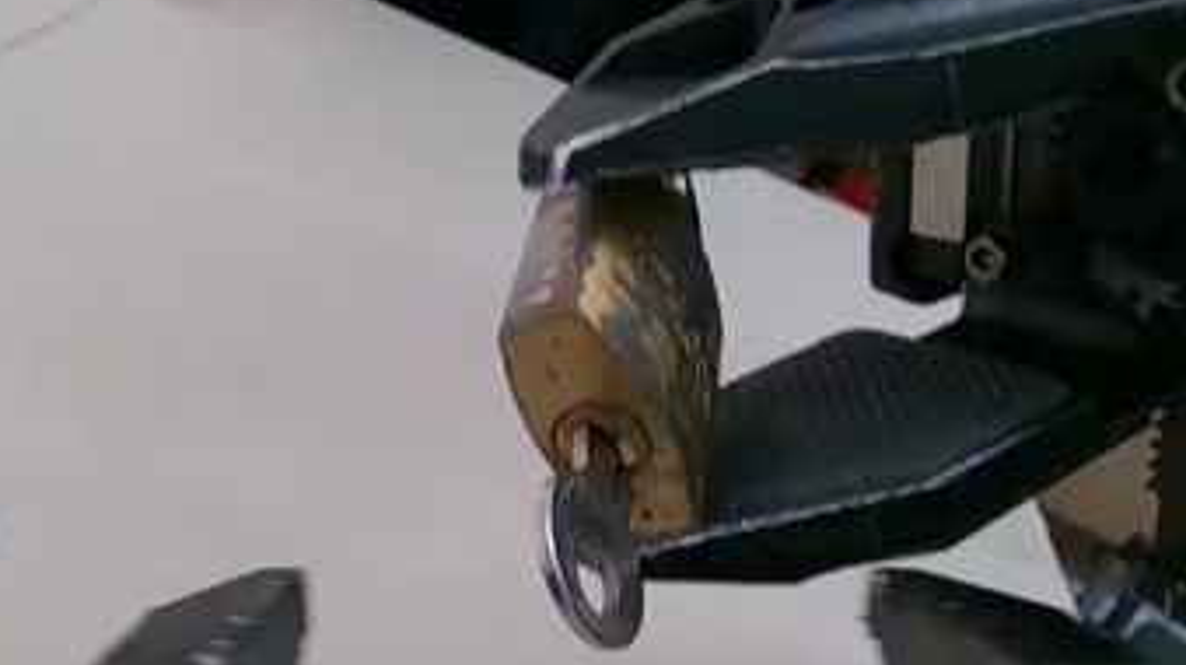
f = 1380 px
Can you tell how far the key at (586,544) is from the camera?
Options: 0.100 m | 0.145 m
0.100 m
